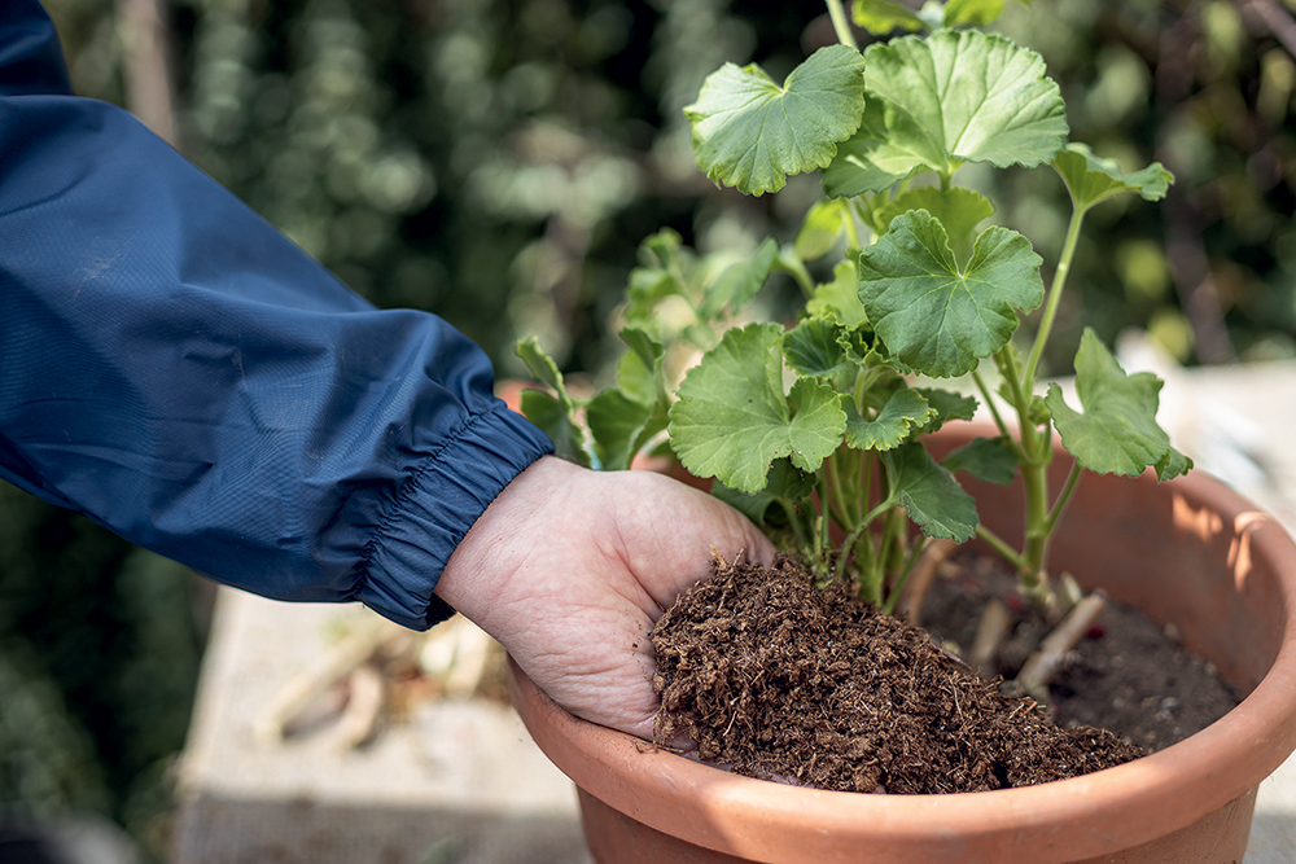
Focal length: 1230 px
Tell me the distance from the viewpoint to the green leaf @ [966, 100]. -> 0.481 m
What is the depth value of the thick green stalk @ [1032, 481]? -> 0.525 m
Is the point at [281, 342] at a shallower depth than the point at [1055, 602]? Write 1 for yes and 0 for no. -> 1
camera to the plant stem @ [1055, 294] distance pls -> 0.505 m
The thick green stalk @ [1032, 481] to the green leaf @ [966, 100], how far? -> 0.162 m
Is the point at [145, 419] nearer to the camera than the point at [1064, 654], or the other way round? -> the point at [145, 419]
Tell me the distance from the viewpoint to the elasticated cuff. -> 0.472 m
